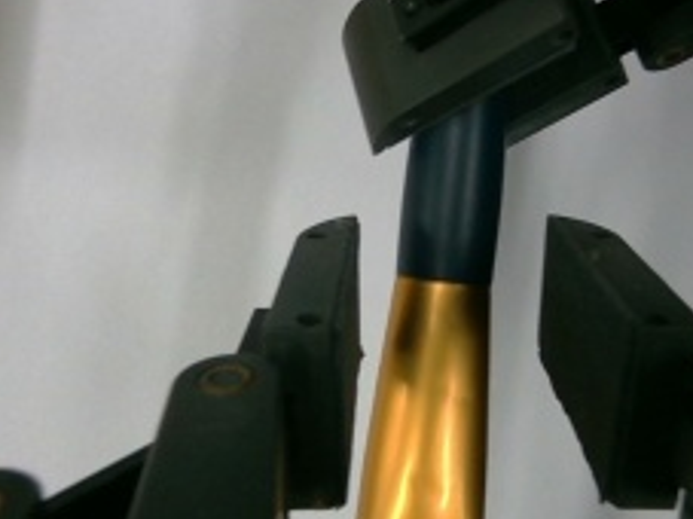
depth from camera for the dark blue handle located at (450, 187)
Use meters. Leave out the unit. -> 0.101
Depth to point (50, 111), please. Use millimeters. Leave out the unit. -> 217
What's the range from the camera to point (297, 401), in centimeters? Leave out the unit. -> 7.9
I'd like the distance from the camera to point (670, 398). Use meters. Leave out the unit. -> 0.073
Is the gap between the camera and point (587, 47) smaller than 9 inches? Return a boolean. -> True
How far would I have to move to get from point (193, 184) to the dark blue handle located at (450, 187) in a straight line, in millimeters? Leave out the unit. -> 134
